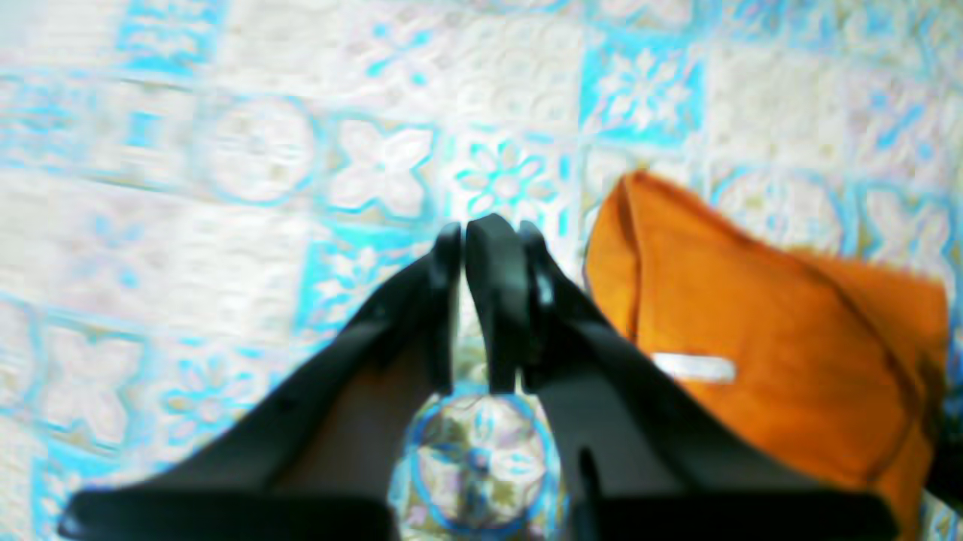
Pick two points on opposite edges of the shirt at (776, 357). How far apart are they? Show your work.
Physical span: about 20.9 cm
Edge pixels: (590, 287), (927, 414)
Apparent span = sqrt((927 - 590)^2 + (414 - 287)^2) = 360 px
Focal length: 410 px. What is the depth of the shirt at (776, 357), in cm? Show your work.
Depth = focal length * physical span / apparent span = 410 * 20.9 / 360 = 23.8 cm
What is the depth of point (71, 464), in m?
0.253
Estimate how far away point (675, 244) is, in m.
0.254
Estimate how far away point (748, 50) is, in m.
0.272
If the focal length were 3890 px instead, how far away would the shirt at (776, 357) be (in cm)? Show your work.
Depth = focal length * physical span / apparent span = 3890 * 20.9 / 360 = 225.8 cm
